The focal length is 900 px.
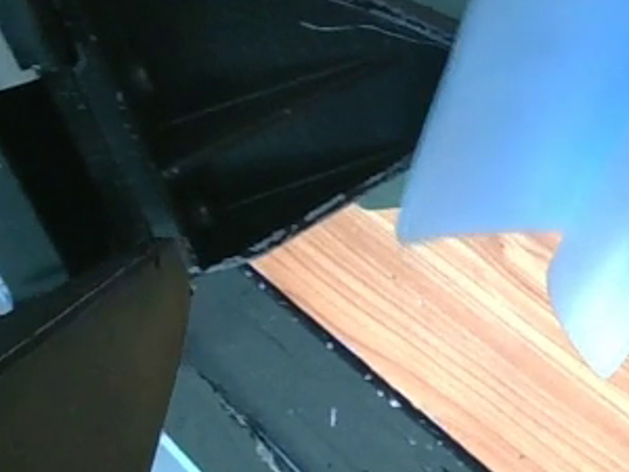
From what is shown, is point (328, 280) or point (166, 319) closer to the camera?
point (166, 319)

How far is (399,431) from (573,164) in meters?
0.165

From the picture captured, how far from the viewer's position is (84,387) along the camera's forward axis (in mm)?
114

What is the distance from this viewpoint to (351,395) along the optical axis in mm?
314

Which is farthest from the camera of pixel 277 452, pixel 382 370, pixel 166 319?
pixel 277 452

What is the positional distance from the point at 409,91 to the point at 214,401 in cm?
23.5

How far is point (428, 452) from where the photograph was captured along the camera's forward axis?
0.291 metres

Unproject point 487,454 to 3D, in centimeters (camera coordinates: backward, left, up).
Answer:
(-27.2, -5.3, -6.5)

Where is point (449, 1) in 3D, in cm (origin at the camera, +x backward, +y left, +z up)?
(-17.5, -2.7, 4.7)

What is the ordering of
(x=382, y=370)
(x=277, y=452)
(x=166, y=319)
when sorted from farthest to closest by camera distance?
(x=277, y=452)
(x=382, y=370)
(x=166, y=319)

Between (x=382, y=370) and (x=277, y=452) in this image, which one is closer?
(x=382, y=370)

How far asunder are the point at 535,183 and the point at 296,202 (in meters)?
0.047

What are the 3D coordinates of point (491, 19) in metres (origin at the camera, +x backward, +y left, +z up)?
(-0.141, -0.029, 0.035)

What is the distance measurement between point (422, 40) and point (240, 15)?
1.37 inches

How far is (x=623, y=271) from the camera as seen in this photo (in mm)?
152

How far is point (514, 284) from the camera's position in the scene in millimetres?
240

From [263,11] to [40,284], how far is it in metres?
0.058

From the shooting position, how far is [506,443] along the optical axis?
0.865ft

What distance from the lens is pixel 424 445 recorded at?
292 millimetres

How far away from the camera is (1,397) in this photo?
9.5 cm

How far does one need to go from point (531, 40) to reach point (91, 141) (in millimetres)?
73

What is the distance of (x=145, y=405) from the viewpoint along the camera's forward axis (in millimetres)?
135
